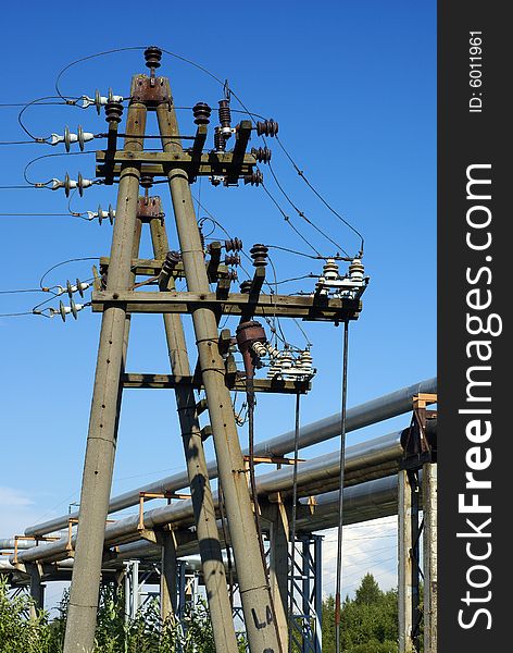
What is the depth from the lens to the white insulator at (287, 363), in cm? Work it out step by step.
Edges: (286, 348), (284, 374)
True span across the line of sight ≈ 35.0 cm
Span in pixels = √((286 − 284)² + (374 − 348)²) = 26 px
Focal length ≈ 1200 px
Distance = focal length × true span / span in pixels = 1200 × 35.0 / 26 = 1615.4 cm
